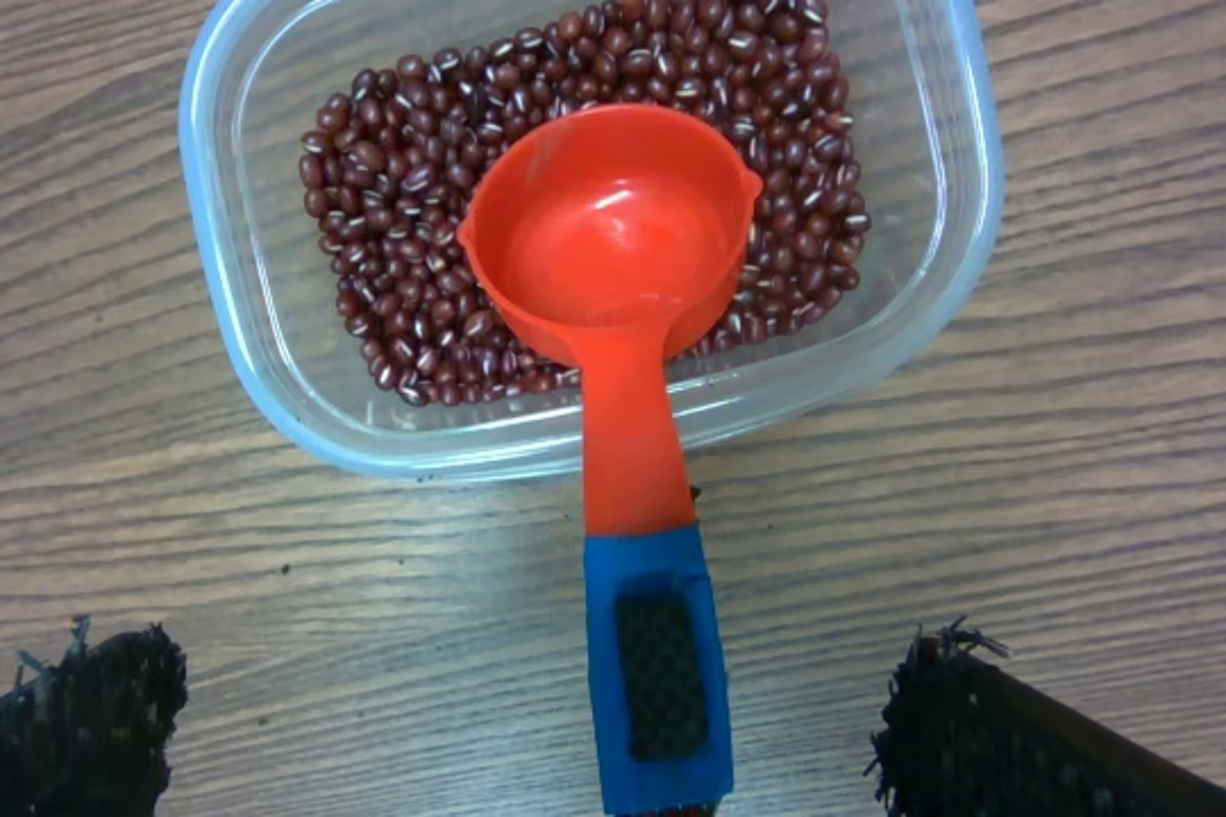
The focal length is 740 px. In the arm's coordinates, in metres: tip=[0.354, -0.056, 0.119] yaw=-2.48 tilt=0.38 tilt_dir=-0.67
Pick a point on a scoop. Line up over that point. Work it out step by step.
Scoop: at (602, 230)
Spot straight below the gripper: (586, 497)
Offset right in the picture ≈ 0.004 m
Offset up in the picture ≈ 0.074 m
Picture right, in the arm's axes = (cos(yaw), sin(yaw)) = (cos(-2.48), sin(-2.48)) = (-0.789, -0.614)
Picture up, in the arm's axes = (-sin(yaw), cos(yaw)) = (0.614, -0.789)
Move = offset right · picture right + offset up · picture up = 0.004 · (-0.789, -0.614) + 0.074 · (0.614, -0.789) = (0.042, -0.061) m
New position = tip + move = (0.354, -0.056) + (0.042, -0.061) = (0.396, -0.117) m
Distance to move = √(0.042² + (-0.061)²) = 0.074 m
Lined up before the move (within 0.02 m)? 0.074 ≥ 0.02, so no
